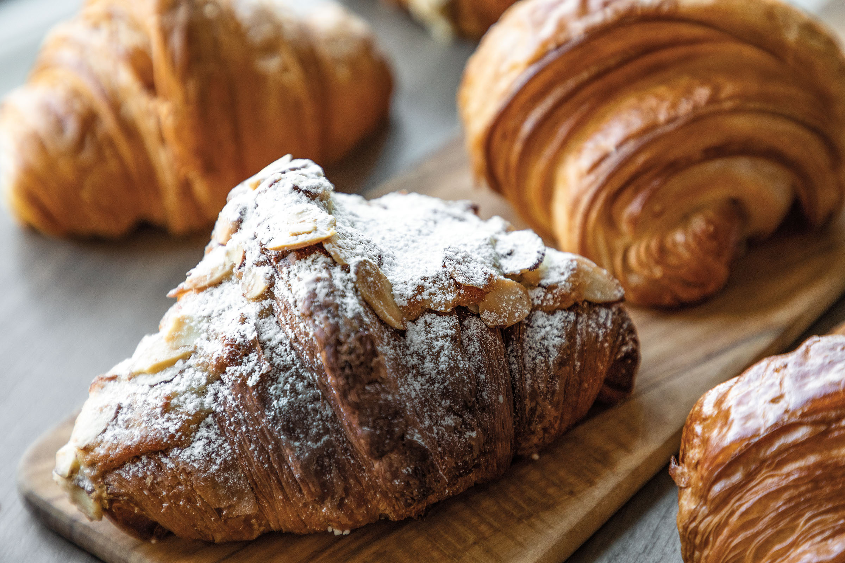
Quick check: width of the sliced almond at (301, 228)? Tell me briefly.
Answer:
Roughly 0.4 inches.
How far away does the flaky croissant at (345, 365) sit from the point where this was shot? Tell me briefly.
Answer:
Maybe 10.5 inches.
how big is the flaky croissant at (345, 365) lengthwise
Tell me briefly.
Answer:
5.6 inches or so.
